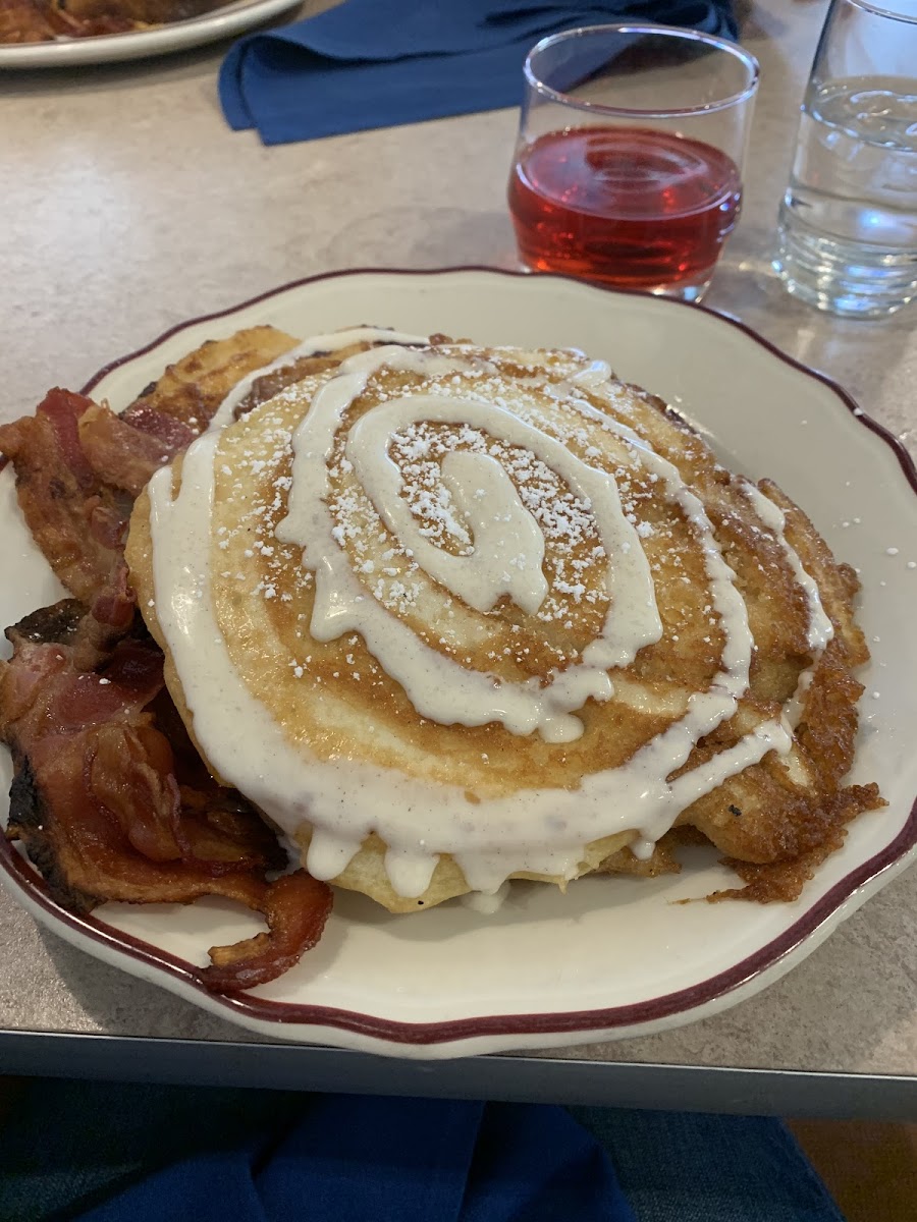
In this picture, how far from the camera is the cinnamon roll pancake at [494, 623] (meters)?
Approx. 0.341 m

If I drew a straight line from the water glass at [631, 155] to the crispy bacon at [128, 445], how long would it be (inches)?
Approx. 8.8 in

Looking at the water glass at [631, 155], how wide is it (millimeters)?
Approx. 82 mm

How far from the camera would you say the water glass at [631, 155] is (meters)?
Approx. 0.500 m

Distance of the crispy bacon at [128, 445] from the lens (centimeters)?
Approx. 39.7 cm

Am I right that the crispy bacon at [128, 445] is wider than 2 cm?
Yes

